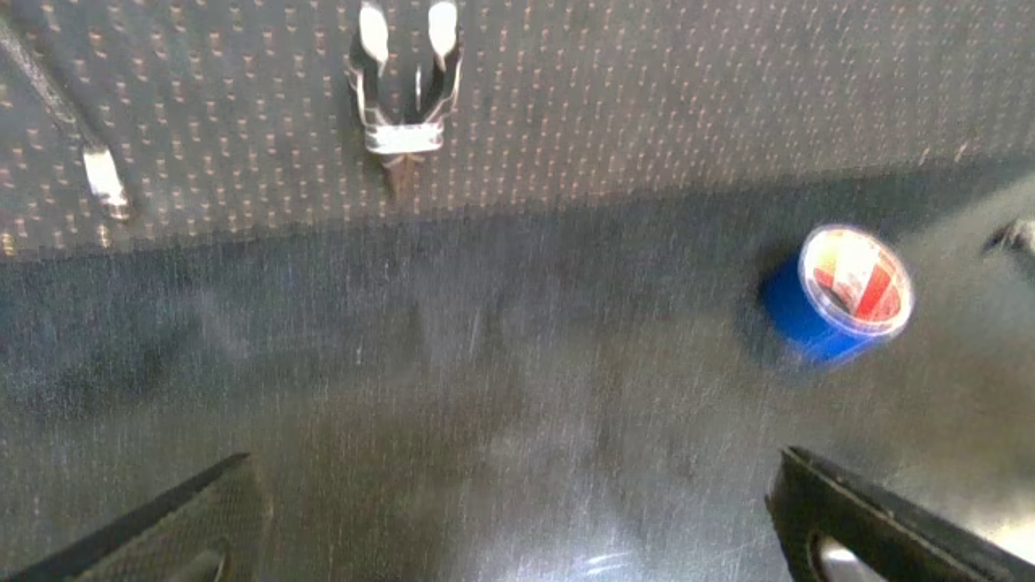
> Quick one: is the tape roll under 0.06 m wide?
No.
